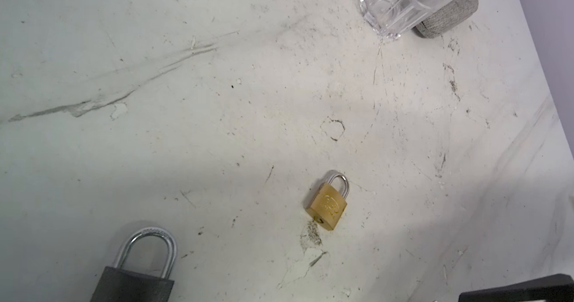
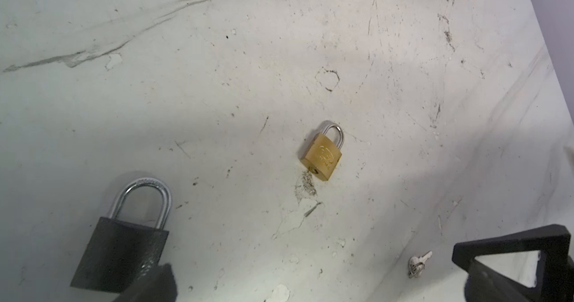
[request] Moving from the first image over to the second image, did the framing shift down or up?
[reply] down
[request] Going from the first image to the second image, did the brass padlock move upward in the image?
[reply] yes
